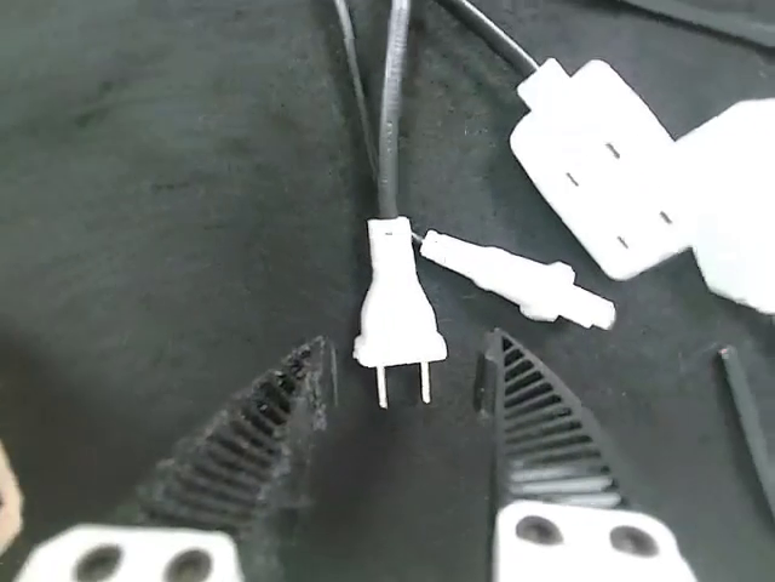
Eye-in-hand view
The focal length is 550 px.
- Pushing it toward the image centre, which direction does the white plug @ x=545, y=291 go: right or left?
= left
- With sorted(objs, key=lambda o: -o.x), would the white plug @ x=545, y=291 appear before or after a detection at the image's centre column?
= before
